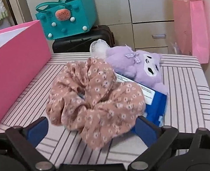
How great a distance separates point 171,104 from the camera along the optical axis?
23.4 centimetres

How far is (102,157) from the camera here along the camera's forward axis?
0.184 meters

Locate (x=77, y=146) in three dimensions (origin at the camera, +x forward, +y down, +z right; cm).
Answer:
(20.0, 8.0, -3.5)

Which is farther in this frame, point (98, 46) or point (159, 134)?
point (98, 46)

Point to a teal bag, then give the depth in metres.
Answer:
[69,19], 0.842 metres

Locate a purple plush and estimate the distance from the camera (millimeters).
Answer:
(136, 67), 251 millimeters

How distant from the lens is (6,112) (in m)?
0.268

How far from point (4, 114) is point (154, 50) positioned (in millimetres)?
1053

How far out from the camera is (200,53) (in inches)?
22.68

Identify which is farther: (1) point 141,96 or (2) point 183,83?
(2) point 183,83

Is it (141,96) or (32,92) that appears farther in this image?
(32,92)

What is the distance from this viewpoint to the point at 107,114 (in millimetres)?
167

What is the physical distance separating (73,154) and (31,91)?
0.183 metres

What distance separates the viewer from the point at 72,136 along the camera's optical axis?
0.215 m

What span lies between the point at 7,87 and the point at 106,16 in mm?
883

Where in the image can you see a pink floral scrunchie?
(95,104)

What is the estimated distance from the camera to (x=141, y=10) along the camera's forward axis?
951 millimetres

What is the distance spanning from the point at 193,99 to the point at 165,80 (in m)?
0.065

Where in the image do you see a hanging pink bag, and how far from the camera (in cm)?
[191, 30], 55.7 cm

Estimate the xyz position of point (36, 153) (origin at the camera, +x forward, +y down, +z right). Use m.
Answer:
(0.064, 0.031, -0.030)

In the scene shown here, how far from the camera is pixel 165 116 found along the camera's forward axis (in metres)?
0.219
